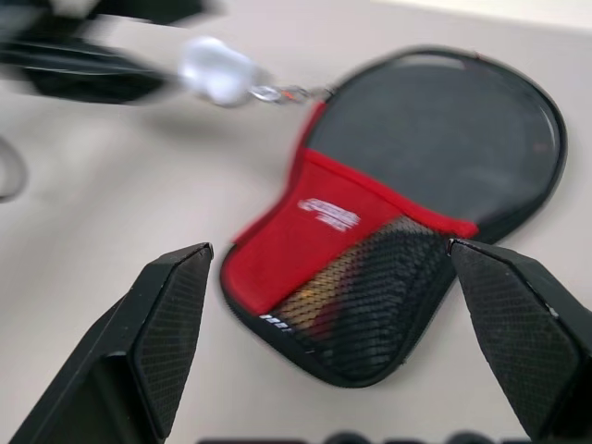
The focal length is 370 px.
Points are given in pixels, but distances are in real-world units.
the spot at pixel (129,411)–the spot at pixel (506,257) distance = 82 mm
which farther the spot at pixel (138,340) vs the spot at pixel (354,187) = the spot at pixel (354,187)
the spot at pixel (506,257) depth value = 81 mm
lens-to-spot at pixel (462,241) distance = 101 mm
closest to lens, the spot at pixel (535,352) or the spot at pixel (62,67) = the spot at pixel (535,352)
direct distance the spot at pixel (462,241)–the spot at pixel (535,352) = 38 mm
